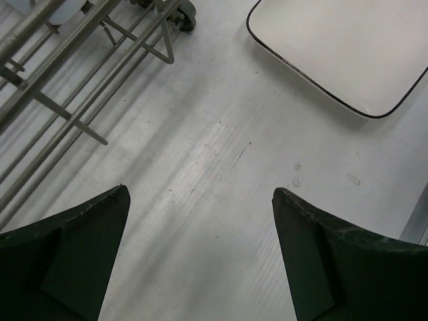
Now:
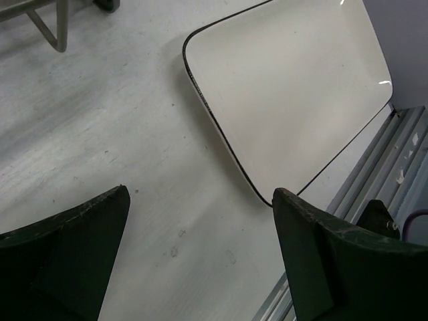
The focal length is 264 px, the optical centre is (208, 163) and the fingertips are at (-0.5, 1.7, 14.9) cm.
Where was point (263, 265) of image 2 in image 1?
[394, 182]
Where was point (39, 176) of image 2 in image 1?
[184, 150]
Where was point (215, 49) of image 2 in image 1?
[273, 14]
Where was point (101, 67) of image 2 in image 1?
[198, 68]
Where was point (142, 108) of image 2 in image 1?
[234, 83]
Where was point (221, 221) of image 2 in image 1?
[331, 149]
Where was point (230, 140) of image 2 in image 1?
[313, 77]
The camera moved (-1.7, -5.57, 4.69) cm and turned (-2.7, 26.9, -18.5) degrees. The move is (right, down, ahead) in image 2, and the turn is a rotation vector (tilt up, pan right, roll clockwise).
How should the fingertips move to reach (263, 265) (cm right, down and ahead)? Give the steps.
In image 1: (394, 182)
Lens distortion: small
Corrected for the turn = (394, 182) rotated by (2.7, -26.9, 18.5) degrees = (237, 197)
Shift in y = 197 - 265 = -68 px
Pixels from centre = 197 - 163 = 34 px
Depth = (focal length · move down - pixels from centre · move ahead) / shift = (264 · (-5.57) - 34 · 4.69) / (-68) = (-1470.48 - 159.46) / (-68) = -1629.94 / (-68) = 24.0 cm
Right of the camera = (x - centre x) · depth / focal length = (263 - 208) · 24.0 / 264 = 5.0 cm
Down from the camera = (y - centre y) · depth / focal length = (265 - 163) · 24.0 / 264 = 9.3 cm
From the fingertips = (right, down, depth) - fingertips = (5.0, 9.3, 24.0) - (-0.5, 1.7, 14.9) = (5.5, 7.6, 9.1) cm
Between the fingers? no
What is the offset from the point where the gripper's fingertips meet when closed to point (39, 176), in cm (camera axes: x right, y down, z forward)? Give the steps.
In image 1: (184, 150)
Lens distortion: small
Corrected for the turn = (184, 150) rotated by (2.7, -26.9, 18.5) degrees = (54, 104)
Shift in y = 104 - 176 = -72 px
Pixels from centre = 104 - 163 = -59 px
Depth = (focal length · move down - pixels from centre · move ahead) / shift = (264 · (-5.57) - (-59) · 4.69) / (-72) = (-1470.48 - (-276.71)) / (-72) = -1193.77 / (-72) = 16.6 cm
Right of the camera ≈ -10.9 cm
Down from the camera ≈ 0.8 cm
From the fingertips = (right, down, depth) - fingertips = (-10.9, 0.8, 16.6) - (-0.5, 1.7, 14.9) = (-10.4, -0.9, 1.7) cm
Between the fingers? no
